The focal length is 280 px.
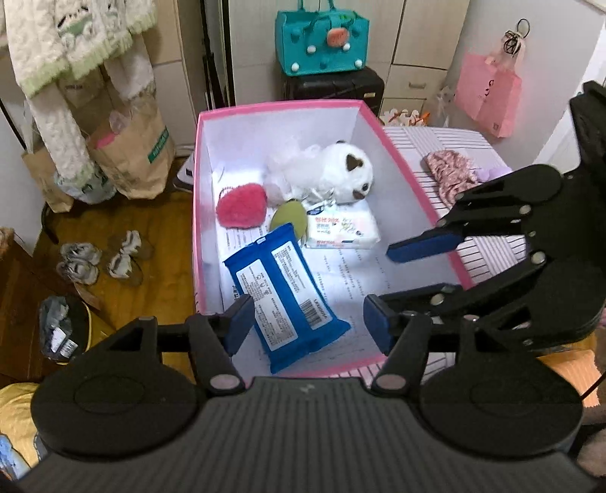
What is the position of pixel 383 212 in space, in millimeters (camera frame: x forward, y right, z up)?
(327, 92, 26)

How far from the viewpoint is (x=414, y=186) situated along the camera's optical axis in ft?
0.85

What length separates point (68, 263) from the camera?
86.4 centimetres

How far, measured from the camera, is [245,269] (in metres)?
0.29

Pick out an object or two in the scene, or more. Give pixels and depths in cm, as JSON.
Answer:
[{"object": "black suitcase", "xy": [333, 85], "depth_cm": 85.1}, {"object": "white plush cat", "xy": [337, 173], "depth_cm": 31.3}, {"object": "teal felt bag", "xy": [322, 38], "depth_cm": 73.3}, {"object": "white tissue pack", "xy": [341, 230], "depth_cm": 31.8}, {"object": "striped bed cover", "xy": [436, 140], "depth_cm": 48.5}, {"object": "blue wipes pack", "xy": [284, 288], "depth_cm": 26.9}]

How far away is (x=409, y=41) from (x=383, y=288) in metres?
1.15

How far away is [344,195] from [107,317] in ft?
3.37

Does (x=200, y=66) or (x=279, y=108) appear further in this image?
(x=200, y=66)

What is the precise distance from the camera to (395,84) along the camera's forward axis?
113.5 centimetres

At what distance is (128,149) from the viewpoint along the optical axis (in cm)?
79.4

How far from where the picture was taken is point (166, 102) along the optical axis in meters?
1.03

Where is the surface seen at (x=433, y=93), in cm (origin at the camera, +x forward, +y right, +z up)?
(120.7, 64.9, 71.7)

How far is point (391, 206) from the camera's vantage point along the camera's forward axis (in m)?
0.31

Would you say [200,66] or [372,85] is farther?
[200,66]

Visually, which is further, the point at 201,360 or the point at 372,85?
the point at 372,85

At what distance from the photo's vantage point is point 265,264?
0.28 metres

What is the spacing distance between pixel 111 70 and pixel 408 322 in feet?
3.74

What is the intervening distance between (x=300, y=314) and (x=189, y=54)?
3.780 ft
